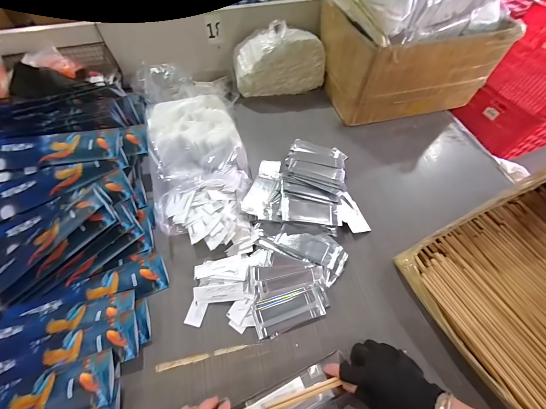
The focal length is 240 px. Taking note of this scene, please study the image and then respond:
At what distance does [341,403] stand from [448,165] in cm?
60.6

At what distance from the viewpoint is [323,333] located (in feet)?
1.392

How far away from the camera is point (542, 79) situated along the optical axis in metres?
1.117

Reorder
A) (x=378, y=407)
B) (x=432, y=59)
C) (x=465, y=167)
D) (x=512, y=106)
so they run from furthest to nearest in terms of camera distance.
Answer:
(x=512, y=106) > (x=465, y=167) > (x=432, y=59) > (x=378, y=407)

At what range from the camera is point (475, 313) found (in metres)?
0.392

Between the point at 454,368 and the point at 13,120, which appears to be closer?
the point at 454,368

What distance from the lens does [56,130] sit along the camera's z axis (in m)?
0.544

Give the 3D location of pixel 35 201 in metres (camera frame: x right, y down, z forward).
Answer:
(-0.503, -0.007, 0.515)

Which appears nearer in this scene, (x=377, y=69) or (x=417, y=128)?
(x=377, y=69)

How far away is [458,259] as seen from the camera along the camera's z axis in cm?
44.6

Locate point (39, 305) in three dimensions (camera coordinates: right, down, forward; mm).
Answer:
(-420, 181, 436)

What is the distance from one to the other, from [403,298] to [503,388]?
0.542 ft

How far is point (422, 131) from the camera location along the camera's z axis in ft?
2.266

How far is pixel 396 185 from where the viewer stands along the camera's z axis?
2.004ft

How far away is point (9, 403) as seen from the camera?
14.21 inches

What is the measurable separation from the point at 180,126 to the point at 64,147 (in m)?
0.242

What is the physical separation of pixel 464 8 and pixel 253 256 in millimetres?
728

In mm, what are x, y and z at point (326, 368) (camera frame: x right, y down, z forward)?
(86, 261, 386)

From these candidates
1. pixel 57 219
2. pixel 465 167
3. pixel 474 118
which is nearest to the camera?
pixel 57 219

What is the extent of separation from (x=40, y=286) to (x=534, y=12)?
2.026 m

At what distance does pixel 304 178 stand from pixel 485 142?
5.049 feet

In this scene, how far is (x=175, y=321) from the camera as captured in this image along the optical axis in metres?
0.430

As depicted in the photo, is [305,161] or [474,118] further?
[474,118]
